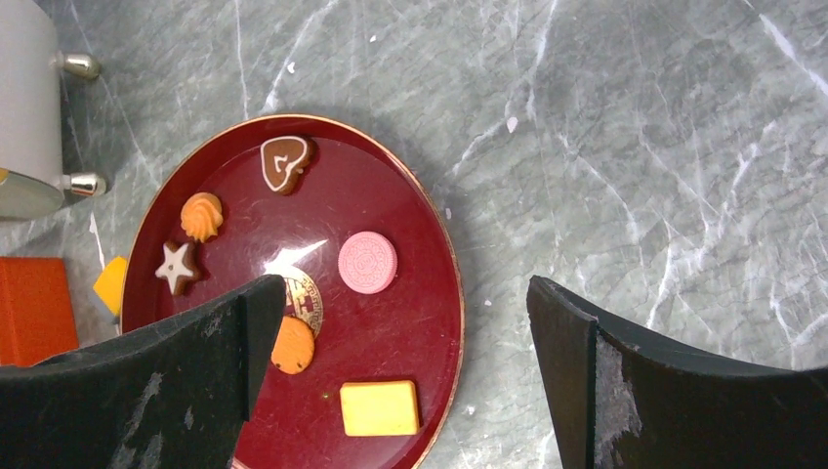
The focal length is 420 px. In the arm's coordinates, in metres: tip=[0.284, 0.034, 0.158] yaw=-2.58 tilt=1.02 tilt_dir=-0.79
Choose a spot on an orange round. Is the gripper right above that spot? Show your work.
Orange round: pixel (291, 357)
Where the gripper would land: (490, 282)
Gap right in the image ≈ -0.151 m
Gap up in the image ≈ -0.055 m
Image right, in the arm's axes = (cos(yaw), sin(yaw)) = (cos(-2.58), sin(-2.58)) = (-0.846, -0.533)
Image up, in the arm's axes = (-sin(yaw), cos(yaw)) = (0.533, -0.846)
Move = gap right × image right + gap up × image up = -0.151 × (-0.846, -0.533) + (-0.055) × (0.533, -0.846) = (0.098, 0.127) m
Target = tip + move = (0.284, 0.034) + (0.098, 0.127) = (0.382, 0.161) m
Distance to move = √(0.098² + 0.127²) = 0.160 m
Lined up (within 0.02 m)? 0.160 ≥ 0.02, so no
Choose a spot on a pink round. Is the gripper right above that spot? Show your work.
Pink round: pixel (366, 253)
Where the gripper would land: (490, 282)
Gap right in the image ≈ -0.087 m
Gap up in the image ≈ 0.022 m
Image right, in the arm's axes = (cos(yaw), sin(yaw)) = (cos(-2.58), sin(-2.58)) = (-0.846, -0.533)
Image up, in the arm's axes = (-sin(yaw), cos(yaw)) = (0.533, -0.846)
Move = gap right × image right + gap up × image up = -0.087 × (-0.846, -0.533) + 0.022 × (0.533, -0.846) = (0.085, 0.028) m
Target = tip + move = (0.284, 0.034) + (0.085, 0.028) = (0.369, 0.062) m
Distance to move = √(0.085² + 0.028²) = 0.089 m
Lined up (within 0.02 m)? 0.089 ≥ 0.02, so no
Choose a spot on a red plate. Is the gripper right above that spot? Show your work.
Red plate: pixel (389, 332)
Where the gripper would land: (490, 282)
Gap right in the image ≈ -0.073 m
Gap up in the image ≈ -0.035 m
Image right, in the arm's axes = (cos(yaw), sin(yaw)) = (cos(-2.58), sin(-2.58)) = (-0.846, -0.533)
Image up, in the arm's axes = (-sin(yaw), cos(yaw)) = (0.533, -0.846)
Move = gap right × image right + gap up × image up = -0.073 × (-0.846, -0.533) + (-0.035) × (0.533, -0.846) = (0.043, 0.069) m
Target = tip + move = (0.284, 0.034) + (0.043, 0.069) = (0.327, 0.103) m
Distance to move = √(0.043² + 0.069²) = 0.081 m
Lined up (within 0.02 m)? 0.081 ≥ 0.02, so no
